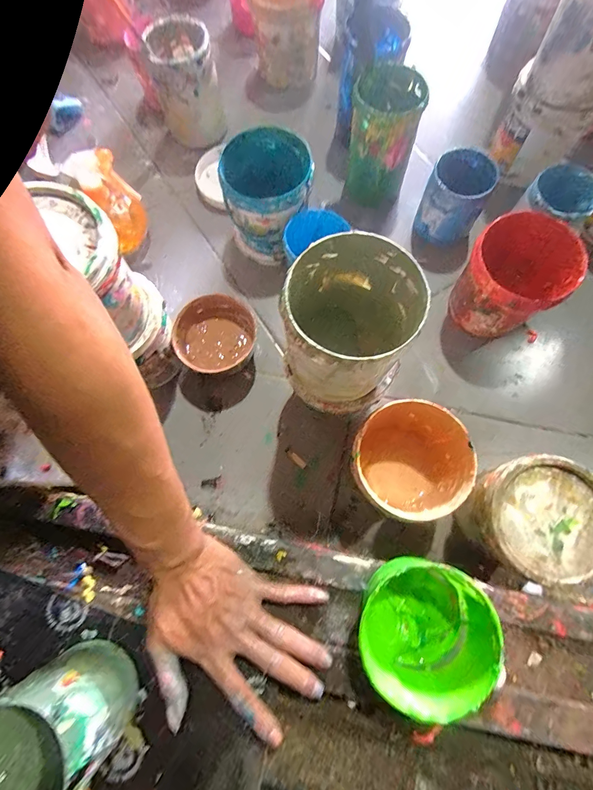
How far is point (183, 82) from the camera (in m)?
0.545
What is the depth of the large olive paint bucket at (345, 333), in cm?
34.7
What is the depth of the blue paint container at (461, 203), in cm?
53.9
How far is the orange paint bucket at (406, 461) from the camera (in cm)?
44.1
